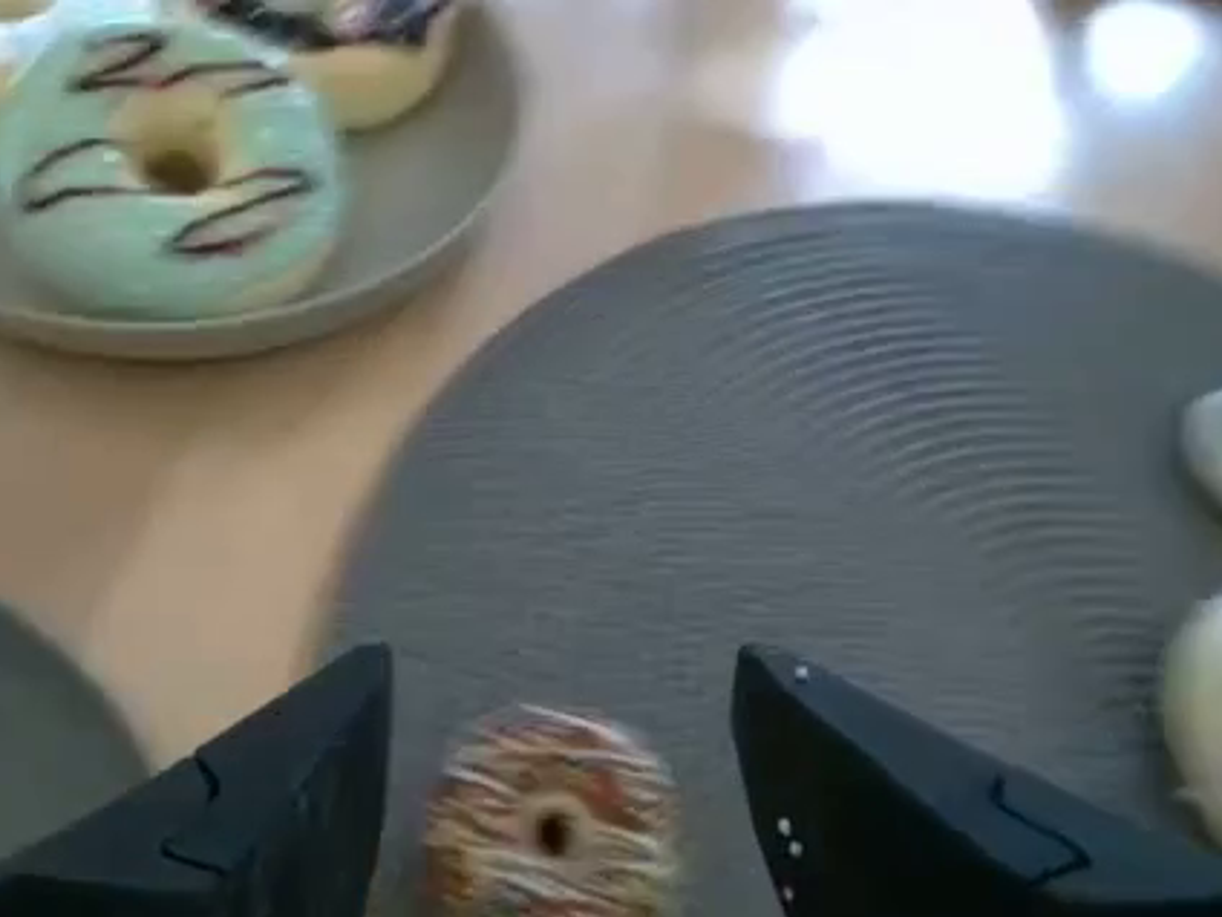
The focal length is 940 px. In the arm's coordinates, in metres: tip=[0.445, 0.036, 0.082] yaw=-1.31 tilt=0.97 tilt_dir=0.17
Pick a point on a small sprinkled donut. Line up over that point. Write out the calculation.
Small sprinkled donut: at (549, 837)
Where the gripper would land: (491, 856)
Gap right in the picture: about 0.010 m
Gap up in the picture: about 0.003 m
Picture right, in the arm's axes = (cos(yaw), sin(yaw)) = (cos(-1.31), sin(-1.31)) = (0.258, -0.966)
Picture up, in the arm's axes = (-sin(yaw), cos(yaw)) = (0.966, 0.258)
Move = gap right * picture right + gap up * picture up = 0.010 * (0.258, -0.966) + 0.003 * (0.966, 0.258) = (0.005, -0.009) m
Goal = tip + move = (0.445, 0.036) + (0.005, -0.009) = (0.450, 0.027) m
Length of the move = sqrt(0.005^2 + (-0.009)^2) = 0.010 m
Lined up to begin with (within 0.02 m)? 0.010 < 0.02, so yes
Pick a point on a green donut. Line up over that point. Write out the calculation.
Green donut: at (174, 188)
Where the gripper would land: (491, 856)
Gap right in the picture: about -0.081 m
Gap up in the picture: about 0.151 m
Picture right, in the arm's axes = (cos(yaw), sin(yaw)) = (cos(-1.31), sin(-1.31)) = (0.258, -0.966)
Picture up, in the arm's axes = (-sin(yaw), cos(yaw)) = (0.966, 0.258)
Move = gap right * picture right + gap up * picture up = -0.081 * (0.258, -0.966) + 0.151 * (0.966, 0.258) = (0.125, 0.117) m
Goal = tip + move = (0.445, 0.036) + (0.125, 0.117) = (0.570, 0.153) m
Length of the move = sqrt(0.125^2 + 0.117^2) = 0.171 m
Lined up to begin with (within 0.02 m)? 0.171 >= 0.02, so no
